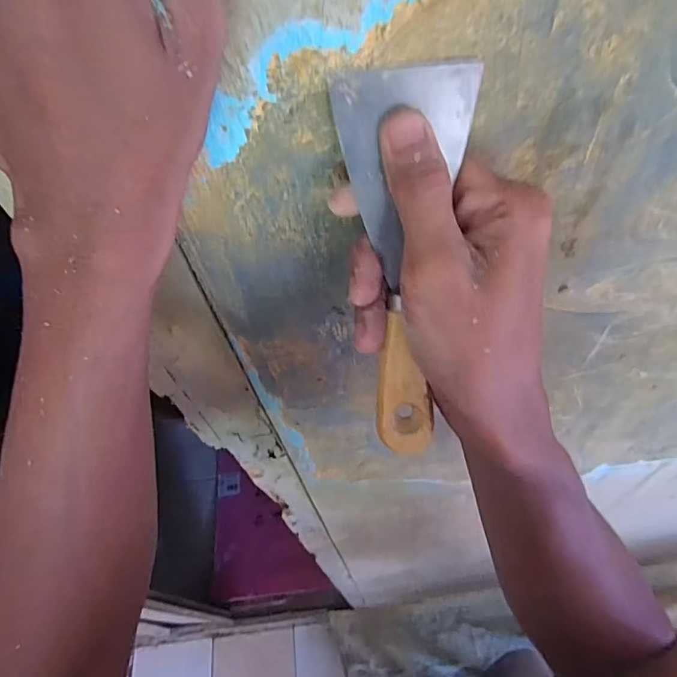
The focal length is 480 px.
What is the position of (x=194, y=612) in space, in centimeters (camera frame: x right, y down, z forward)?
(-51.4, 97.6, 171.0)

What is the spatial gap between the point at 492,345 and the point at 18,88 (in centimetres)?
17.3

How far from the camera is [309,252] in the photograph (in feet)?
0.832

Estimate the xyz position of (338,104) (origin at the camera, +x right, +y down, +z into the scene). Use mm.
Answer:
(0, -90, 184)

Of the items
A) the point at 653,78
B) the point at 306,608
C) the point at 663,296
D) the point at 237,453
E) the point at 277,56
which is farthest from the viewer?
the point at 306,608

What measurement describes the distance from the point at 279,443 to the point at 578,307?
10.98 inches

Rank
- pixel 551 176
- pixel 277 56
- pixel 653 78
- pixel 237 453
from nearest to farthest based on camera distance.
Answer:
pixel 277 56
pixel 653 78
pixel 551 176
pixel 237 453

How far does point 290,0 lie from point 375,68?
0.124 feet

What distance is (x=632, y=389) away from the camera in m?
0.440

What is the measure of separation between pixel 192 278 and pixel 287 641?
180.1 centimetres

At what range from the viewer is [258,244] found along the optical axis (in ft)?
0.802

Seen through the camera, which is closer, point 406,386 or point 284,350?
point 406,386

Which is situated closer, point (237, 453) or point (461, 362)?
point (461, 362)

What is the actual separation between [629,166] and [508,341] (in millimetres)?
118

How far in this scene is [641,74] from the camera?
0.634ft

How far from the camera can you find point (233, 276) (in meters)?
0.261

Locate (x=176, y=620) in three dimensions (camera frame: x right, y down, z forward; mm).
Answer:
(-574, 1000, 1704)

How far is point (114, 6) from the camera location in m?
0.121

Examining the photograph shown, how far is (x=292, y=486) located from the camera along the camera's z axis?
1.749 feet

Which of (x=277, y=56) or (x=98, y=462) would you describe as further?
(x=98, y=462)

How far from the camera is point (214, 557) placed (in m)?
1.859

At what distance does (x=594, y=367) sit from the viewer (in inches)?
15.41

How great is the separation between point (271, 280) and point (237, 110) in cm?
9.9
